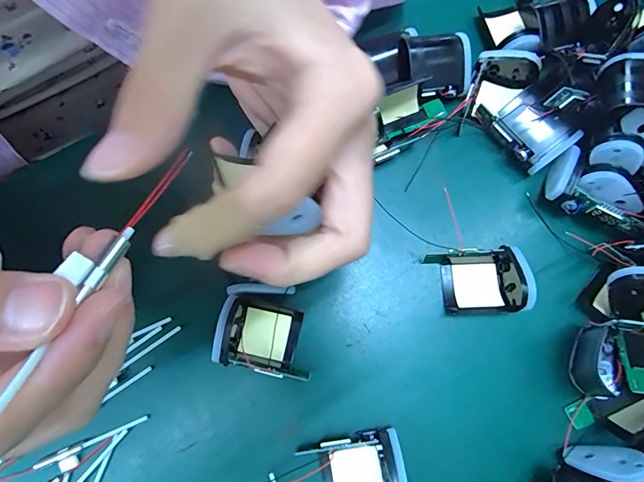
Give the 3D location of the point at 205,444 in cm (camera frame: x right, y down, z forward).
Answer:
(-6.2, 10.9, 20.8)

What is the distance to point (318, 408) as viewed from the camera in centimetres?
21.0

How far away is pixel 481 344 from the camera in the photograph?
8.73 inches

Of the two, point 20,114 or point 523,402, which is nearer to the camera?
point 523,402

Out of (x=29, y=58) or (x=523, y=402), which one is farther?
(x=523, y=402)

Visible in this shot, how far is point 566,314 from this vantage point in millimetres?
223

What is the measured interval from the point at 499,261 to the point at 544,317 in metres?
0.04

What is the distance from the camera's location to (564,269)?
8.87 inches

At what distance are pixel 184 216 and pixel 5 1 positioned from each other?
0.14 m

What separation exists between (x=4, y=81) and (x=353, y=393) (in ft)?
0.79

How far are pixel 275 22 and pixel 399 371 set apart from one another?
0.18m

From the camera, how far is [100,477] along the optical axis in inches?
7.93

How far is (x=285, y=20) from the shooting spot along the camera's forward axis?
113 millimetres

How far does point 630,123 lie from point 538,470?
0.629ft

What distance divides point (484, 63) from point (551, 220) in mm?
102

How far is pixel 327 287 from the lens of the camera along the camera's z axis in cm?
21.8

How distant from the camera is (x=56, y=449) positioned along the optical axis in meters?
0.20

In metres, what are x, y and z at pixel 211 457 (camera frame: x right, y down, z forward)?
(-0.059, 0.115, 0.206)

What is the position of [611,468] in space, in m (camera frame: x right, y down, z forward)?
(0.135, 0.106, 0.181)

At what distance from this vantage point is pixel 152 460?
0.20m

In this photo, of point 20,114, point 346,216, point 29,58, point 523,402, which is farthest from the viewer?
point 20,114

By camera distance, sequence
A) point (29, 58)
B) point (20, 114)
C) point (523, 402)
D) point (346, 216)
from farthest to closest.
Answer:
point (20, 114) → point (523, 402) → point (29, 58) → point (346, 216)

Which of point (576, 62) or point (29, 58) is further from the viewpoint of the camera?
point (576, 62)
